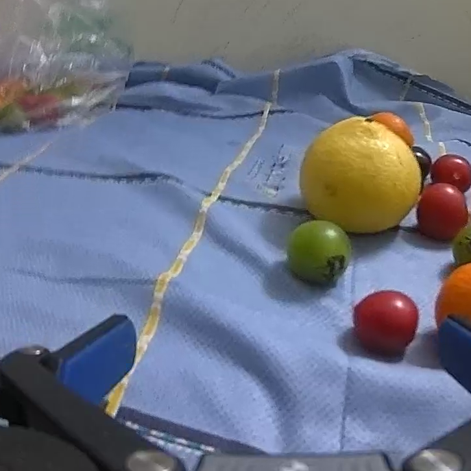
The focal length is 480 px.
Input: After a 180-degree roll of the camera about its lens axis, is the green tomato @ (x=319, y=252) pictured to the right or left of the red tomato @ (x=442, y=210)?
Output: right
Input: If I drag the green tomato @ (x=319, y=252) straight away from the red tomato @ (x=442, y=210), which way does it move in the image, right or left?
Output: left
